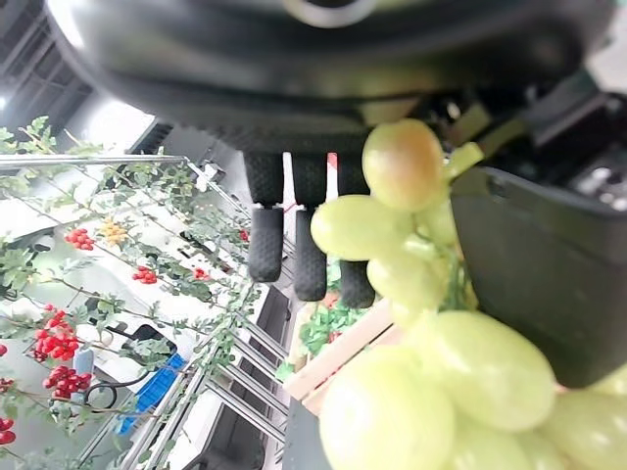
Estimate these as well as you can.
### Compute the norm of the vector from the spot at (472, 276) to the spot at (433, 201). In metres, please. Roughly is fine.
Roughly 0.02 metres

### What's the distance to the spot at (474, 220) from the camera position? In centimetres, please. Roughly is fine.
Roughly 6 centimetres

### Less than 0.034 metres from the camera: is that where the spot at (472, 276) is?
No

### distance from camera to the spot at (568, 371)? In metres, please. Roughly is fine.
Roughly 0.07 metres

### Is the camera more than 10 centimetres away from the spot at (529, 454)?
No

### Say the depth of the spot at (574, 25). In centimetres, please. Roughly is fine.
Roughly 4 centimetres

